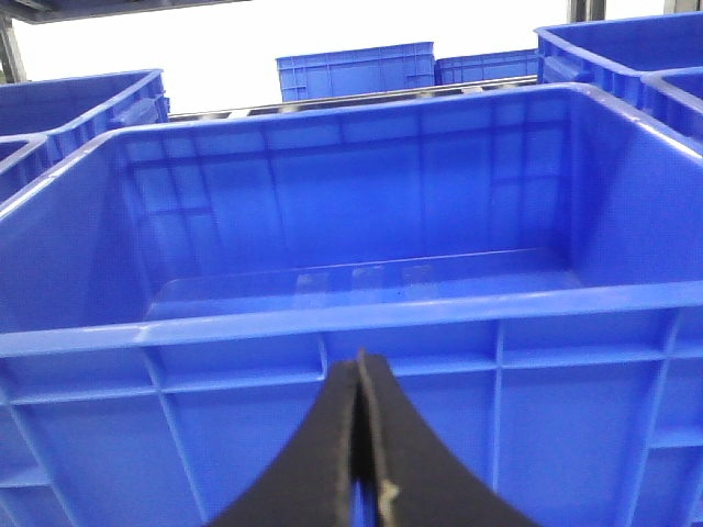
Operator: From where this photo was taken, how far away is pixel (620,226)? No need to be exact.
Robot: ~0.39 m.
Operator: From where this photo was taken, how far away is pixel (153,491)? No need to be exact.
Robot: ~0.25 m.
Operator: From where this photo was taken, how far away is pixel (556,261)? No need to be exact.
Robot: ~0.50 m.
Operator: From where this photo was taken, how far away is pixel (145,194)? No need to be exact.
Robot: ~0.50 m.
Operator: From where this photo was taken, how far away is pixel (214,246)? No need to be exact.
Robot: ~0.53 m.
